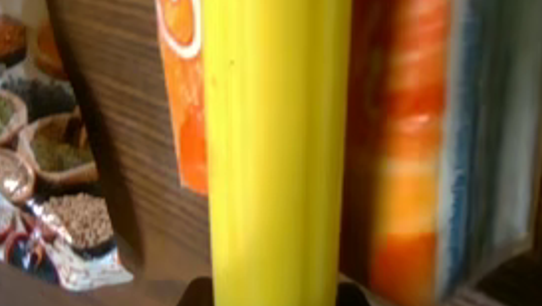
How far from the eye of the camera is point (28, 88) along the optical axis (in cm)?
15.7

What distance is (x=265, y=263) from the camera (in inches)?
2.66

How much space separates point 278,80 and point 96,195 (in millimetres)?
116

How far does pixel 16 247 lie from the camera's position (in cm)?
19.0

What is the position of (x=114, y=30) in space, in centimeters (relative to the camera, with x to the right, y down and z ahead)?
(-3.7, -2.9, 15.0)

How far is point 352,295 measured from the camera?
88 millimetres

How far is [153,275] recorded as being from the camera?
17.4 cm

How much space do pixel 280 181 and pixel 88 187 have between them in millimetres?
111

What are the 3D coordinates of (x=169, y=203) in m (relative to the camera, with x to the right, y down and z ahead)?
(-0.024, 0.012, 0.157)

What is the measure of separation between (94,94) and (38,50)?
17 millimetres

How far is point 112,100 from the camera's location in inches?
6.34

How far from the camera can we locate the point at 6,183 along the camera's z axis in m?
0.161

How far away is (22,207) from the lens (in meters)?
0.165

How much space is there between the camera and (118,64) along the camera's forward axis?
0.154 m

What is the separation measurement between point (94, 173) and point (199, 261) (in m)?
0.035

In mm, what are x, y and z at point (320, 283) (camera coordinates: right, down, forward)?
(5, 14, 70)
